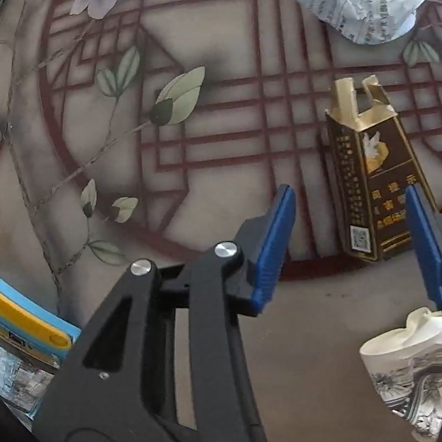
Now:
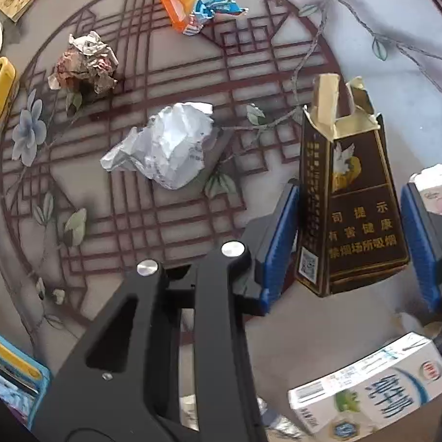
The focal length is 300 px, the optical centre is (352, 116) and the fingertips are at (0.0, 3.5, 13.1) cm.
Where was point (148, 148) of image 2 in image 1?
out of view
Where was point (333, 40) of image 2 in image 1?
out of view
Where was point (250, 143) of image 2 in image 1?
out of view
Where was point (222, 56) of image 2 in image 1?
out of view
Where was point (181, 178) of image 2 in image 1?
[402, 26]
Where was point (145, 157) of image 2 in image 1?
out of view
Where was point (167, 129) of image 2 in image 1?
out of view
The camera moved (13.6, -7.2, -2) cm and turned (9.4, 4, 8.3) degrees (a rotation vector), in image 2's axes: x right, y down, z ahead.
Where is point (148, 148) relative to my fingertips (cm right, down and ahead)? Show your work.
Match in image 1: out of view, so can't triangulate
Estimated depth ≈ 17.9 cm
Right of the camera ≈ -14.7 cm
Down from the camera ≈ 2.4 cm
Offset = (right, down, depth) - fingertips = (-14.7, 2.4, 17.9) - (0.0, 3.5, 13.1) = (-14.7, -1.1, 4.8) cm
Between the fingers? no
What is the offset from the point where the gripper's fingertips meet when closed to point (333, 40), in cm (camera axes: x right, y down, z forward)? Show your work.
Match in image 1: out of view, so can't triangulate
Estimated depth ≈ 32.2 cm
Right of the camera ≈ -2.1 cm
Down from the camera ≈ -8.3 cm
Offset = (right, down, depth) - fingertips = (-2.1, -8.3, 32.2) - (0.0, 3.5, 13.1) = (-2.1, -11.8, 19.1) cm
Between the fingers? no
